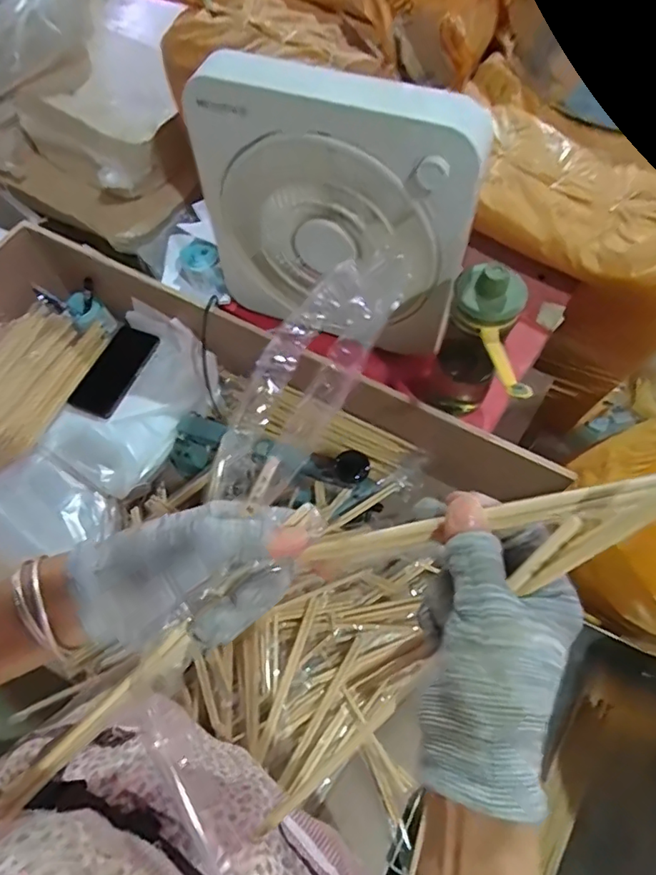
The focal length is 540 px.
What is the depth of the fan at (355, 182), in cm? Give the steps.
Opposite edges: (181, 99), (483, 175)
Real size across the line of sight ≈ 37.6 cm
Apparent size = √((483 − 181)² + (175 − 99)²) = 311 px
Depth = focal length × real size / apparent size = 540 × 37.6 / 311 = 65.3 cm
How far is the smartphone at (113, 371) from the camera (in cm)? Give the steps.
Opposite edges: (143, 331), (85, 413)
Real size across the line of sight ≈ 16.3 cm
Apparent size = √((143 − 85)² + (413 − 331)²) = 100 px
Depth = focal length × real size / apparent size = 540 × 16.3 / 100 = 88.0 cm
